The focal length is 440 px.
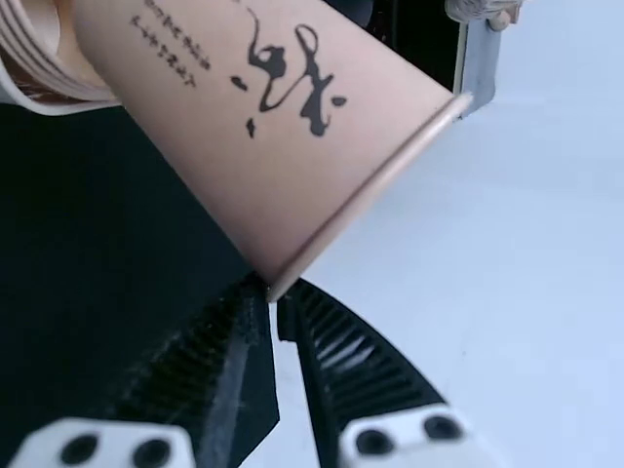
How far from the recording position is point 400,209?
113.6 centimetres

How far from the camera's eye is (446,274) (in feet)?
3.07

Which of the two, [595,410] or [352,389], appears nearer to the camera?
[352,389]

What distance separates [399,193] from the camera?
1181mm

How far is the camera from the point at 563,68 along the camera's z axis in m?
1.20

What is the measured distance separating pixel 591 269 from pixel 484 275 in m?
0.20

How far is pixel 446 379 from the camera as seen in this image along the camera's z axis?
74.0cm

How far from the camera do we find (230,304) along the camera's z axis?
0.377ft

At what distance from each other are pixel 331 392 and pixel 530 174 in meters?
1.17

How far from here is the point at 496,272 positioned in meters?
0.91

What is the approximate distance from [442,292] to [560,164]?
506mm

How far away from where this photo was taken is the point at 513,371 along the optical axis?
734mm

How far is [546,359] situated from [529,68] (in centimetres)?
86.0

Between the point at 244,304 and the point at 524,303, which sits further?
the point at 524,303

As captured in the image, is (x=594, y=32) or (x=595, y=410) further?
(x=594, y=32)

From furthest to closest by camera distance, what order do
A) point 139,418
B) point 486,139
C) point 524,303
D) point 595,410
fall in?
point 486,139, point 524,303, point 595,410, point 139,418

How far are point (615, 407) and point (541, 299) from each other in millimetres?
222

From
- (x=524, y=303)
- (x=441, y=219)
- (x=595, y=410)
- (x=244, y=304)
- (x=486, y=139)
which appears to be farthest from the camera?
(x=486, y=139)

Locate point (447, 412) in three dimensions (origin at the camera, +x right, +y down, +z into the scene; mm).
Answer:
(25, 33, 80)

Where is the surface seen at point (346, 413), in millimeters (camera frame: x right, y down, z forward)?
(8, 35, 84)

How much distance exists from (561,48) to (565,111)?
18.7 cm

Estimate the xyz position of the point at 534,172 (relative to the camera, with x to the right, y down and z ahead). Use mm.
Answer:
(570, -138, 1111)

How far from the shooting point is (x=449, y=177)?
117.8 cm
